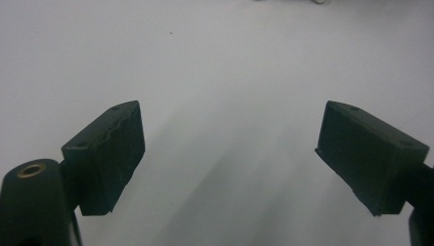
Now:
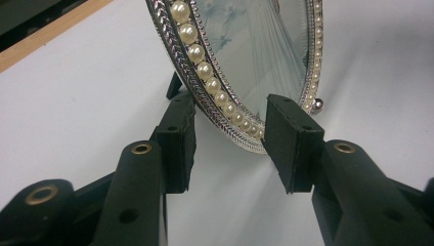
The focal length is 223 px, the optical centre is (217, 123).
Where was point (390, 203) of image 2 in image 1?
on the gripper
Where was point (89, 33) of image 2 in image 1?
out of view
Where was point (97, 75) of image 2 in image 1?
out of view
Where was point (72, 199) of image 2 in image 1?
on the gripper
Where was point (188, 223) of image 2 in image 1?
[212, 51]
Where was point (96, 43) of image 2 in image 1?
out of view
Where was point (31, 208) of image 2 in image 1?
on the gripper
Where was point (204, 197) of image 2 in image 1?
[225, 38]
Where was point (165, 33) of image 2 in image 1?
out of view
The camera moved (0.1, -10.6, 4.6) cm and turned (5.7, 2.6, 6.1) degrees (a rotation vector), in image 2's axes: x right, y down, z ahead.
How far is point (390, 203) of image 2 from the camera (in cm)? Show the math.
Match in image 1: it moves with the camera, so can't triangulate
Estimated depth ≈ 5.5 cm
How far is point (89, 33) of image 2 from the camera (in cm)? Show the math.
Match in image 1: out of view, so can't triangulate
Estimated depth ≈ 30.5 cm
